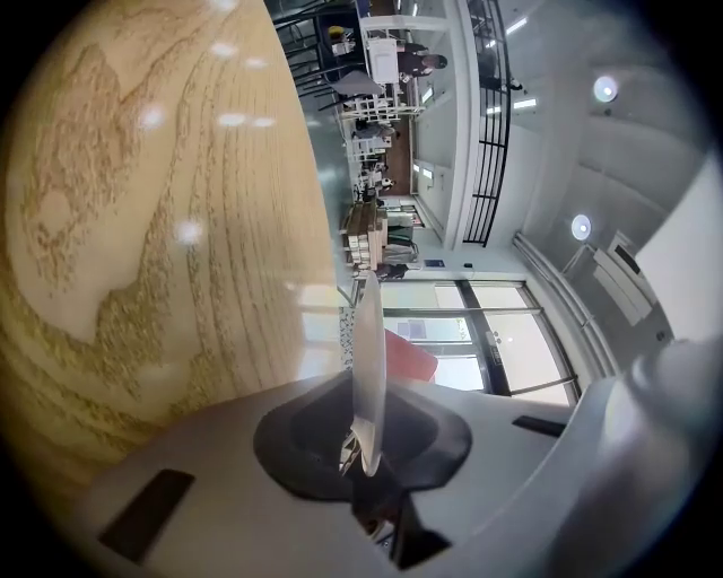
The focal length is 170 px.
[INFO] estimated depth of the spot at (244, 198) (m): 0.06
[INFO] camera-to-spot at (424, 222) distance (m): 5.00
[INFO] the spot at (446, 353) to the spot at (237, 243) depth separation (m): 2.42
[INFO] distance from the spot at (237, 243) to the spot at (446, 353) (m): 3.04
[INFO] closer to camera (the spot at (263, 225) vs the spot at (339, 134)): spot at (263, 225)
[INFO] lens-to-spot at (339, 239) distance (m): 2.69
